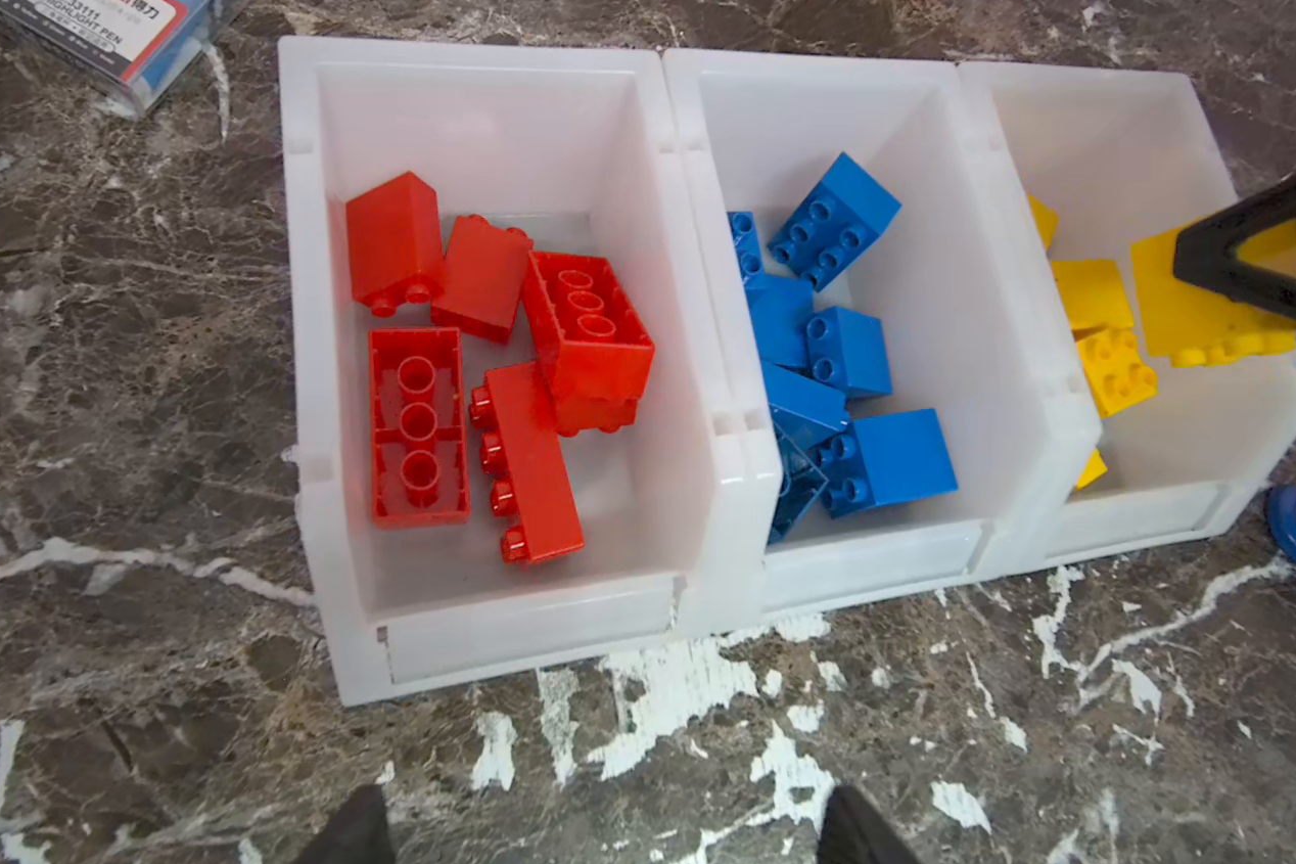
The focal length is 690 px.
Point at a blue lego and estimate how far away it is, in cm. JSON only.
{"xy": [847, 210], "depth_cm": 27.3}
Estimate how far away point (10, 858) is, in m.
0.201
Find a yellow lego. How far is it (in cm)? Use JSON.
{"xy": [1120, 375], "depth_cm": 29.3}
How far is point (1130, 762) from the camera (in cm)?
29.3
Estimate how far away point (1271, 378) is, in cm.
26.8
